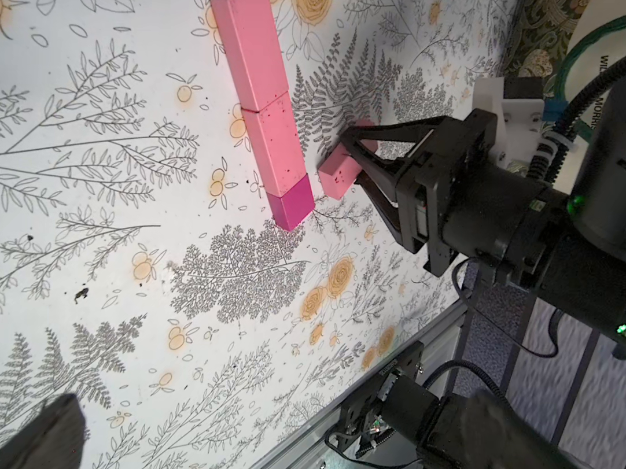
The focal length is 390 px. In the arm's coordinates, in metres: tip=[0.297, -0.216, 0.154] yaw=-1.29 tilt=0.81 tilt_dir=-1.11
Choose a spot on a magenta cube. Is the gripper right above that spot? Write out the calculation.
Magenta cube: at (293, 209)
Where the gripper would land: (64, 234)
Gap right in the picture ≈ 0.141 m
Gap up in the picture ≈ -0.025 m (as if seen from straight overhead; perspective puts the point's pixel above the landing spot)
Picture right, in the arm's axes = (cos(yaw), sin(yaw)) = (cos(-1.29), sin(-1.29)) = (0.277, -0.961)
Picture up, in the arm's axes = (-sin(yaw), cos(yaw)) = (0.961, 0.277)
Move = gap right * picture right + gap up * picture up = 0.141 * (0.277, -0.961) + (-0.025) * (0.961, 0.277) = (0.015, -0.142) m
New position = tip + move = (0.297, -0.216) + (0.015, -0.142) = (0.312, -0.358) m
Length of the move = sqrt(0.015^2 + (-0.142)^2) = 0.143 m
Lined up (within 0.02 m)? 0.143 >= 0.02, so no
